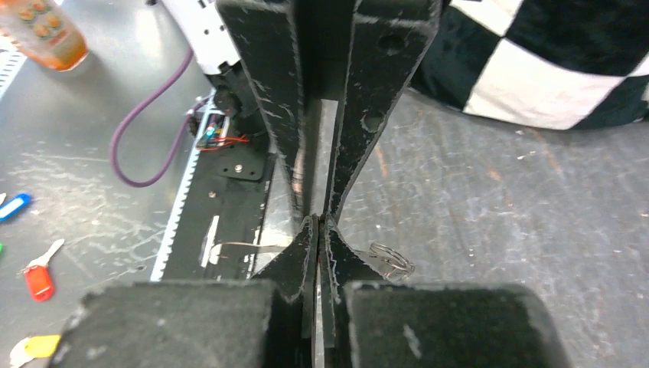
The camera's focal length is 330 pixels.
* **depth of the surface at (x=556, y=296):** 43.3 centimetres
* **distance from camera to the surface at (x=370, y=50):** 9.4 centimetres
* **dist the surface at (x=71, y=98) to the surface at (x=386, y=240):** 55.4 centimetres
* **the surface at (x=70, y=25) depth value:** 52.5 centimetres
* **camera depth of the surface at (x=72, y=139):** 50.9 centimetres
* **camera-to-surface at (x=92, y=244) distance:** 44.6 centimetres
